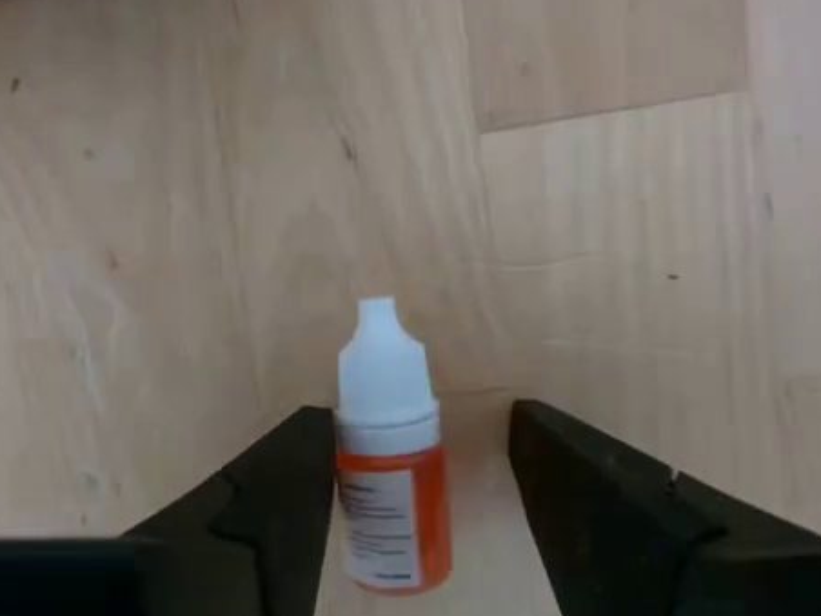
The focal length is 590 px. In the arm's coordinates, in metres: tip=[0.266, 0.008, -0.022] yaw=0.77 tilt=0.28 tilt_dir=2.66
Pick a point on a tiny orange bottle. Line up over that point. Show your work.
Tiny orange bottle: at (389, 484)
Spot straight below the gripper: (427, 418)
Gap right in the picture ≈ -0.006 m
Gap up in the picture ≈ -0.005 m
Picture right, in the arm's axes = (cos(yaw), sin(yaw)) = (cos(0.77), sin(0.77)) = (0.718, 0.696)
Picture up, in the arm's axes = (-sin(yaw), cos(yaw)) = (-0.696, 0.718)
Move = gap right * picture right + gap up * picture up = -0.006 * (0.718, 0.696) + (-0.005) * (-0.696, 0.718) = (-0.001, -0.008) m
Target = tip + move = (0.266, 0.008) + (-0.001, -0.008) = (0.265, 0.000) m
Length of the move = sqrt((-0.001)^2 + (-0.008)^2) = 0.008 m
Lined up to begin with (within 0.02 m)? 0.008 < 0.02, so yes
